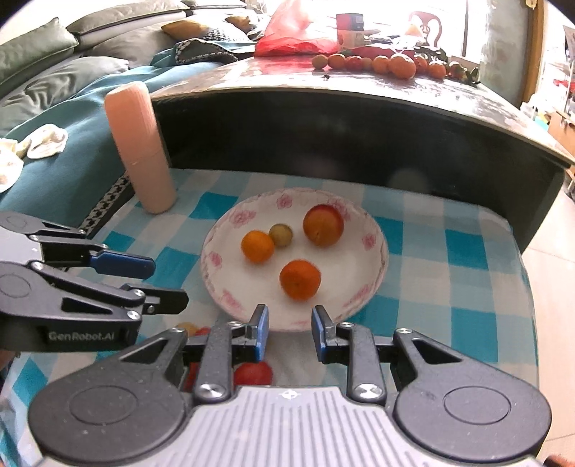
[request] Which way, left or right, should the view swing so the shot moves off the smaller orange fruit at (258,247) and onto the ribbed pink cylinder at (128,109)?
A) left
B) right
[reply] A
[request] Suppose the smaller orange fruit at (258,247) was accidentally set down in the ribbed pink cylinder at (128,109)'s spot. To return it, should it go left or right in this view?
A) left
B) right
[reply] B
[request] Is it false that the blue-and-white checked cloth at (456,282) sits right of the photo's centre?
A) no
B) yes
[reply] A
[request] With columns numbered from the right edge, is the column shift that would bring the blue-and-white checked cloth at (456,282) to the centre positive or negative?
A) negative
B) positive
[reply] B
